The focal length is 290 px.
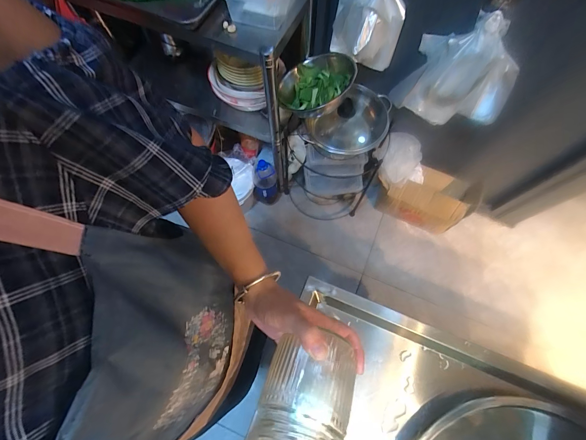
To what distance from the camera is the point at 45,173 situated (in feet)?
0.547

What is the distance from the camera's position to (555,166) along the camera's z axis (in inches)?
39.33

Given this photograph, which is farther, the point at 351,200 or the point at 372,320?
the point at 351,200

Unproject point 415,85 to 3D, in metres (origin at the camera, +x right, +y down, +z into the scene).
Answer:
(0.393, -0.429, 0.938)

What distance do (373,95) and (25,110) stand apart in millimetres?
958

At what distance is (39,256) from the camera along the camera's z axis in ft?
0.531

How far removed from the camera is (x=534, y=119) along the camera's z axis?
0.909 metres

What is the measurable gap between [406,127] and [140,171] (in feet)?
3.442

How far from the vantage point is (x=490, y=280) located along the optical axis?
1243 millimetres

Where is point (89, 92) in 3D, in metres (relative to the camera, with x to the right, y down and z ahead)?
(-0.127, -0.079, 0.183)

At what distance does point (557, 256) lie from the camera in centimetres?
125.4

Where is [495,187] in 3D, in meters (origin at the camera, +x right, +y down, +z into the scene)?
(0.793, -0.129, 1.151)

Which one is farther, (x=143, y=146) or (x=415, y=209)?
(x=415, y=209)

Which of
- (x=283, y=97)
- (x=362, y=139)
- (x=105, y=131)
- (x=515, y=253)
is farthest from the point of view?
(x=515, y=253)

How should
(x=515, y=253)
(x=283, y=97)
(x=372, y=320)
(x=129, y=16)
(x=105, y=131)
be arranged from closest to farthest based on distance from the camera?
(x=105, y=131), (x=372, y=320), (x=129, y=16), (x=283, y=97), (x=515, y=253)

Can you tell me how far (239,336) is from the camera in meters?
0.452

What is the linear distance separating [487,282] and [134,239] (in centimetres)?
140.8

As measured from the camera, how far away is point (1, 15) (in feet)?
0.513

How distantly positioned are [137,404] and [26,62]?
0.229 meters

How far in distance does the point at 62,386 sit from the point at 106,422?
0.124 feet

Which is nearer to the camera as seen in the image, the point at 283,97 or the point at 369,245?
the point at 283,97

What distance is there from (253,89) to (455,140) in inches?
28.96

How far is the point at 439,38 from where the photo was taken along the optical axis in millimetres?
773
